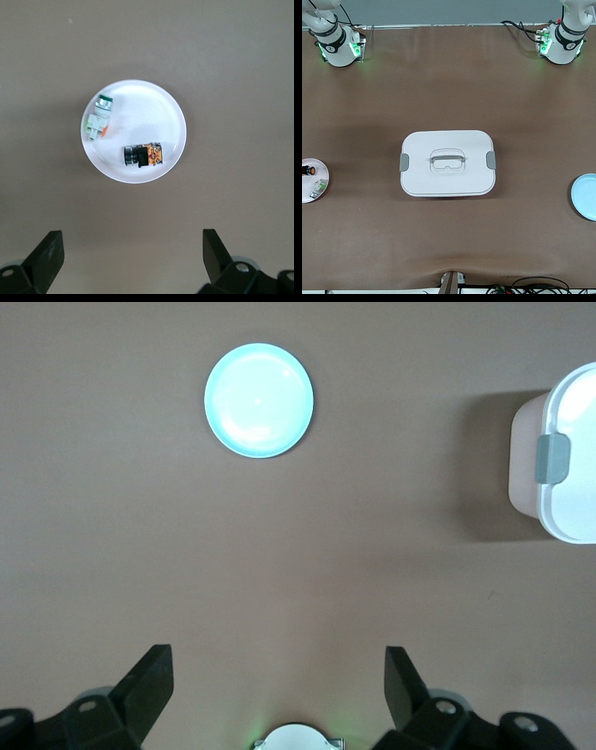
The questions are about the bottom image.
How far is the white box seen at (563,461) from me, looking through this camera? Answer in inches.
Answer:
18.6 inches
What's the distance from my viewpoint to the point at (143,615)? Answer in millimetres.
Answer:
711 millimetres
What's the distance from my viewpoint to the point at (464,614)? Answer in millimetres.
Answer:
684 millimetres
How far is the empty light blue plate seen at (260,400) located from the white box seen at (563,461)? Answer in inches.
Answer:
18.1 inches
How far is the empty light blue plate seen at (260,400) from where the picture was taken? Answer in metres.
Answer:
0.618 metres
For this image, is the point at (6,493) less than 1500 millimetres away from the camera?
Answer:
yes
